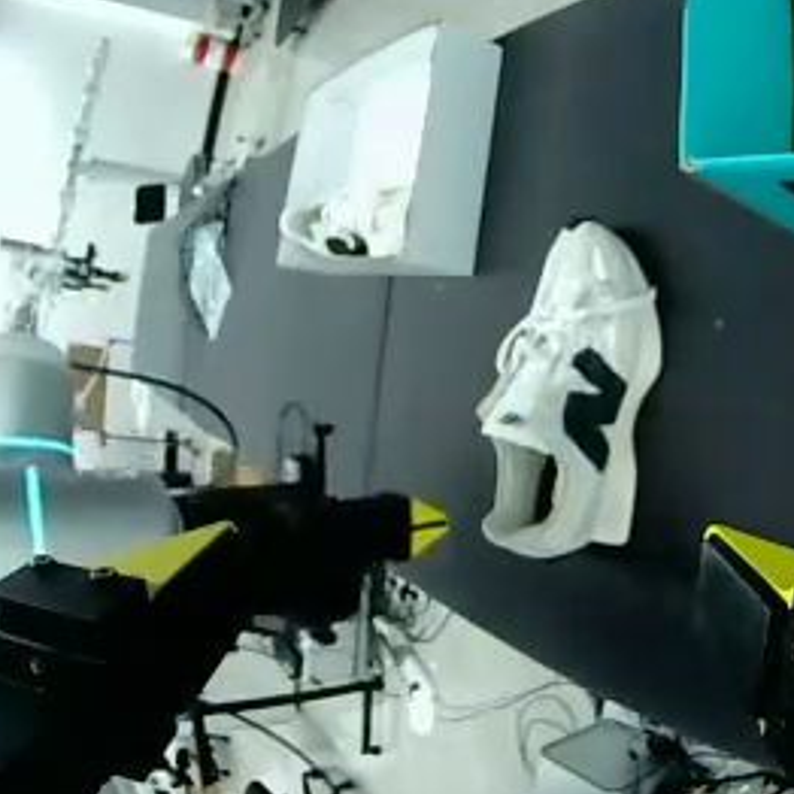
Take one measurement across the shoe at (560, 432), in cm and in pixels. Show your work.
True size ~ 27.9 cm
Opposite edges: (538, 555), (598, 224)
Apparent size = sqrt((598 - 538)**2 + (555 - 224)**2) = 336 px
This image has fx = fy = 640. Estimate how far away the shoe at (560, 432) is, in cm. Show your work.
Depth = focal length * true size / apparent size = 640 * 27.9 / 336 = 53.1 cm
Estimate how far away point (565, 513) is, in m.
0.49
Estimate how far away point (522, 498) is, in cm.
53.2
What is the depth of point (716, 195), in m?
0.50
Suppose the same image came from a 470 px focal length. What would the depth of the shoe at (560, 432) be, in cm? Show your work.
Depth = focal length * true size / apparent size = 470 * 27.9 / 336 = 39.0 cm
